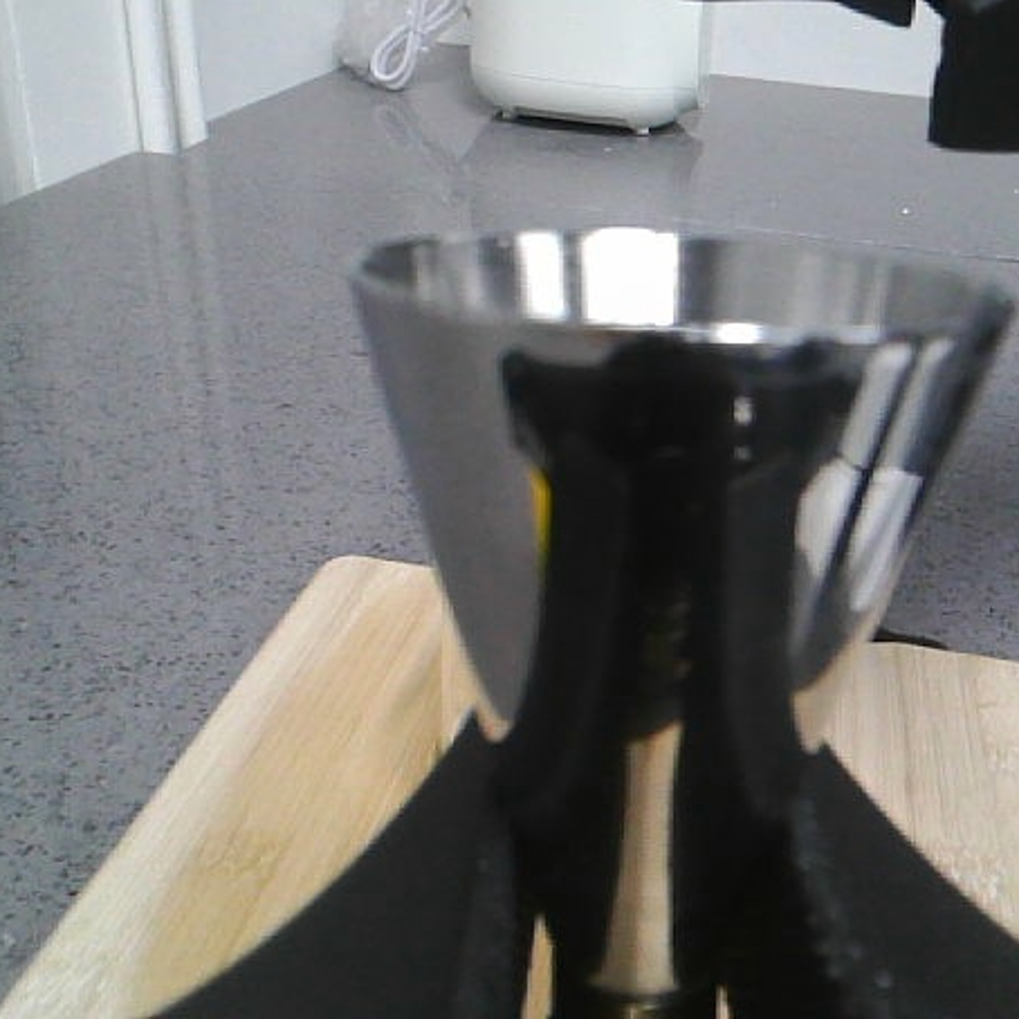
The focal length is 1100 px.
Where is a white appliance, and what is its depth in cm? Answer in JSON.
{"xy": [575, 41], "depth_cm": 94.9}
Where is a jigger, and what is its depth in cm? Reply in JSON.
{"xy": [674, 441], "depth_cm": 6.1}
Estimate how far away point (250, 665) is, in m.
0.303
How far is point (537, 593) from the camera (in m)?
0.069
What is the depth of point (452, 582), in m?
0.077
